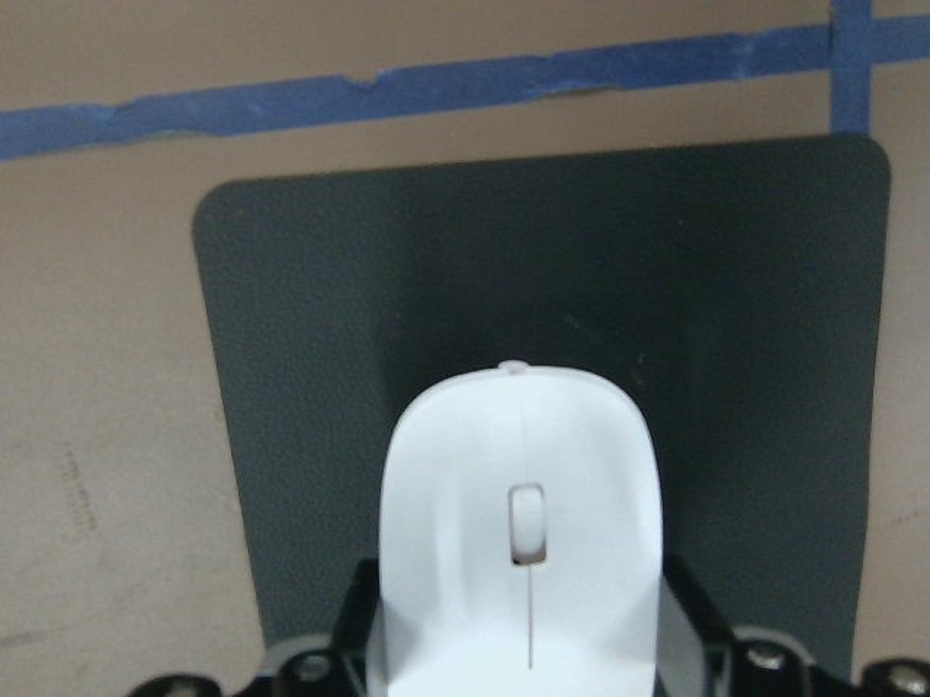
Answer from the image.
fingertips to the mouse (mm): 32
